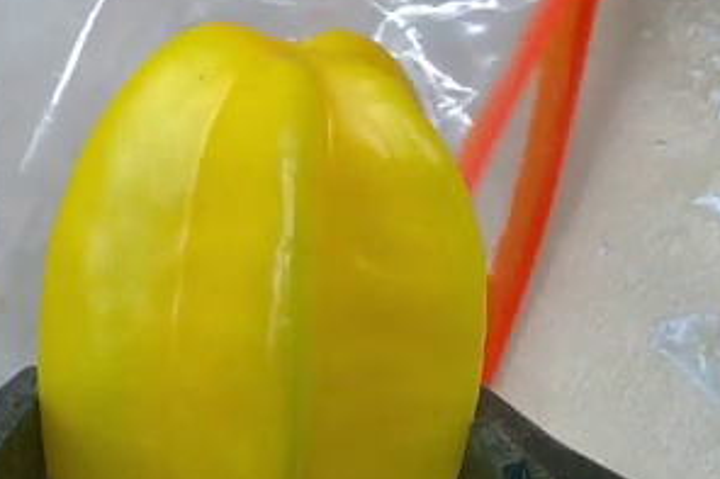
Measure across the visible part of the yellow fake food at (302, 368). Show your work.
Actual span ~ 5.4 cm
Opposite edges: (39, 352), (478, 380)
Span in the image = sqrt((478 - 39)**2 + (380 - 352)**2) = 440 px
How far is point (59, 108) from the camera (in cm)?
32.2
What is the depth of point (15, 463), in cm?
12.2
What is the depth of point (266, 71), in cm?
11.1
